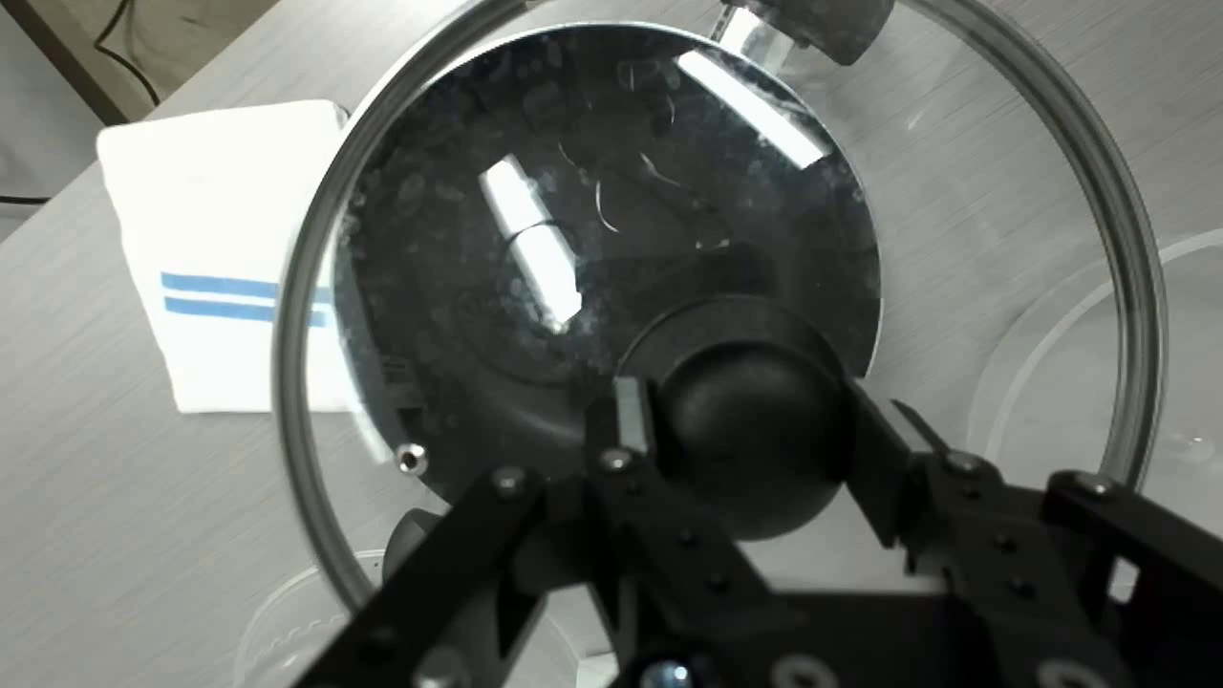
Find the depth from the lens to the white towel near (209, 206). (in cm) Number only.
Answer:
40.3
